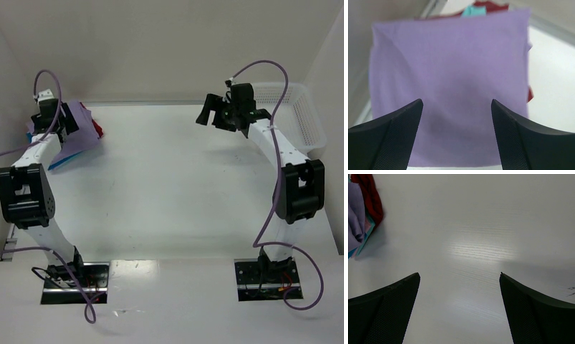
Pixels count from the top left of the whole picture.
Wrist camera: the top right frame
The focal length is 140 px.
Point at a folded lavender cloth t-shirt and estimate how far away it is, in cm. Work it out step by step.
Position in the image: (450, 60)
Opposite edges: (371, 97), (528, 88)
Size in pixels = √((528 − 371)² + (97 − 88)²) = 157 px
Physical size ≈ 21.9 cm
Distance from the camera = focal length × physical size / size in pixels = 140 × 21.9 / 157 = 19.5 cm
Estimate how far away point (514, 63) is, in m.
0.193
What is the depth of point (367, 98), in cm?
29.7
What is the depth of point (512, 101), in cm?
18.8
